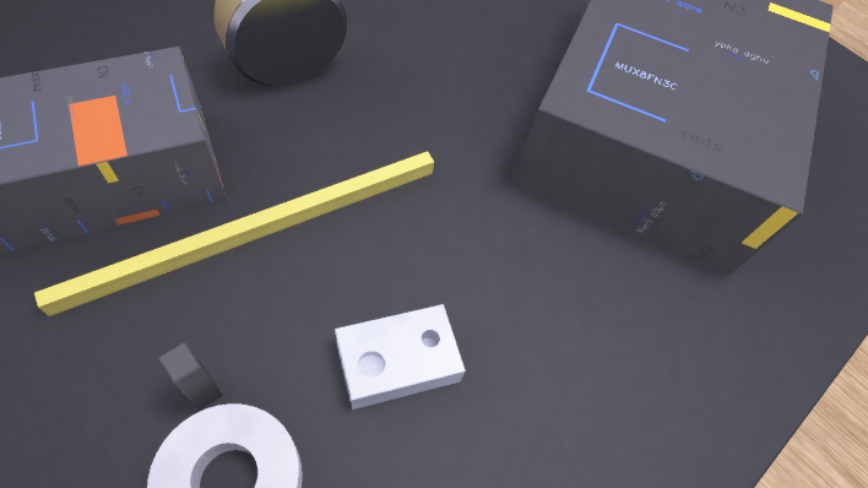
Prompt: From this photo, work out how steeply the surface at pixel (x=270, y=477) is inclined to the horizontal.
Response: ~0°.

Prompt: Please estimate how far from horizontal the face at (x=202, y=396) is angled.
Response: ~90°.

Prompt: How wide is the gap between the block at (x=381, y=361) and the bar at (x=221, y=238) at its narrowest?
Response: ~0.085 m.

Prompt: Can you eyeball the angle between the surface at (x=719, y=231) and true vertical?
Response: ~0°.

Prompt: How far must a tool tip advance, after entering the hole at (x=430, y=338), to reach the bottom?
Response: ~0.013 m.

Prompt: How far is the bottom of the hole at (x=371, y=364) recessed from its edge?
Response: ~0.007 m.

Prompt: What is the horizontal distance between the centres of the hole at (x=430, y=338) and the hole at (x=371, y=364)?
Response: ~0.036 m.

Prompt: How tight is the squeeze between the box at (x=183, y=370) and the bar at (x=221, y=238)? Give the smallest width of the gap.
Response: ~0.072 m.

